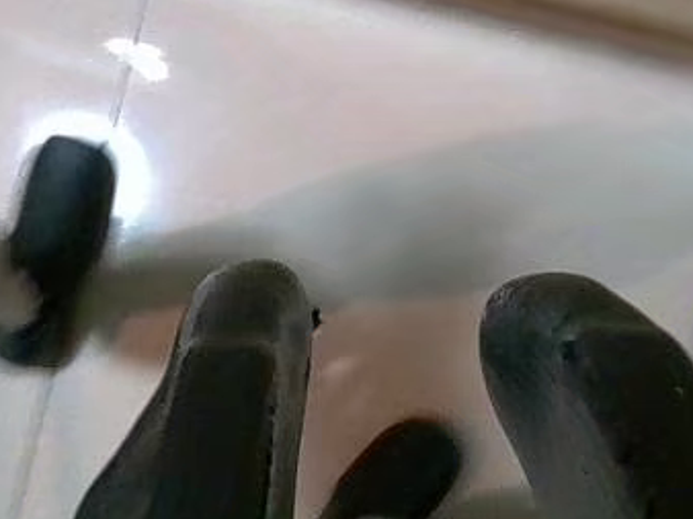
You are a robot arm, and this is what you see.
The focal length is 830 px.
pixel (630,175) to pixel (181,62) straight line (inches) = 14.3
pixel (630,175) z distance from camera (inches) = 25.3
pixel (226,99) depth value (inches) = 25.9
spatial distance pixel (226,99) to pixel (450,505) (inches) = 14.3
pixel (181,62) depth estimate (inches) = 26.1
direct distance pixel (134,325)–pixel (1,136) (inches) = 7.5
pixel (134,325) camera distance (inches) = 26.2
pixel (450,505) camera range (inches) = 25.5
